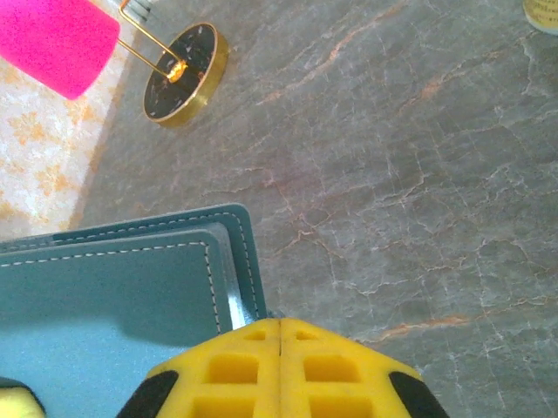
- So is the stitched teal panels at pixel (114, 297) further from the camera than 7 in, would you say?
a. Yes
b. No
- b
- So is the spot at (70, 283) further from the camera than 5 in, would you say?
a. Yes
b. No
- b
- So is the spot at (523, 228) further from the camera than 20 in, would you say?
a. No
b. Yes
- a
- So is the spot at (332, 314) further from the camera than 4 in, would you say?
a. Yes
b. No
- a
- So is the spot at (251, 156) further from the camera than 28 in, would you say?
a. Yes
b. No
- b
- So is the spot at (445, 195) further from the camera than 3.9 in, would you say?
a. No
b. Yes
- b
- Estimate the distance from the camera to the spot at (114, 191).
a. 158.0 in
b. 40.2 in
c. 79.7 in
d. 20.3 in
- d
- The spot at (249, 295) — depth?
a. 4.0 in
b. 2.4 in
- a
